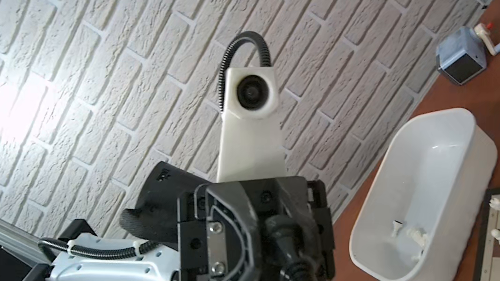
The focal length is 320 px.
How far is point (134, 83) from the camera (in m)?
0.68
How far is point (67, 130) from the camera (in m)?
0.69
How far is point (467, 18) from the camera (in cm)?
71.5
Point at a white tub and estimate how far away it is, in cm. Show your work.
Position in the image: (429, 187)
Endpoints: (375, 177), (476, 215)
Size in the image = sqrt((476 - 375)^2 + (215 - 177)^2) = 108 px
True size ≈ 16.5 cm
Distance = focal length * true size / size in the image = 320 * 16.5 / 108 = 48.9 cm
